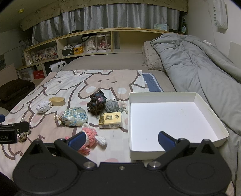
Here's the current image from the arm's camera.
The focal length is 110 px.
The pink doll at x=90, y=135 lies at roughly 28.5 centimeters from the camera.
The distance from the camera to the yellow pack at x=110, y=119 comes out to 35.8 centimeters.
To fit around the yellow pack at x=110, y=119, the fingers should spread 7.4 centimeters.
